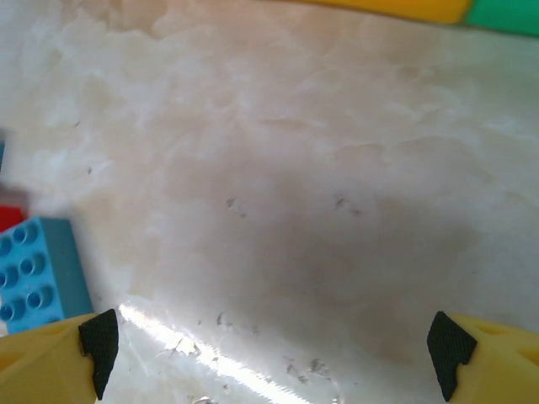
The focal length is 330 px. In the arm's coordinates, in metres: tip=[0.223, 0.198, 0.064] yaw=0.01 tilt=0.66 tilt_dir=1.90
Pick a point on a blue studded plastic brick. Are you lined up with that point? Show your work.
Blue studded plastic brick: at (44, 290)
Spot straight below the gripper: (300, 305)
Offset right in the picture ≈ -0.115 m
Offset up in the picture ≈ 0.006 m
Picture right, in the arm's axes = (cos(yaw), sin(yaw)) = (cos(0.01), sin(0.01)) = (1.000, 0.010)
Picture up, in the arm's axes = (-sin(yaw), cos(yaw)) = (-0.010, 1.000)
Move = offset right × picture right + offset up × picture up = -0.115 × (1.000, 0.010) + 0.006 × (-0.010, 1.000) = (-0.115, 0.005) m
Target = tip + move = (0.223, 0.198) + (-0.115, 0.005) = (0.108, 0.203) m
Length of the move = √((-0.115)² + 0.005²) = 0.115 m
Lined up (within 0.02 m)? 0.115 ≥ 0.02, so no
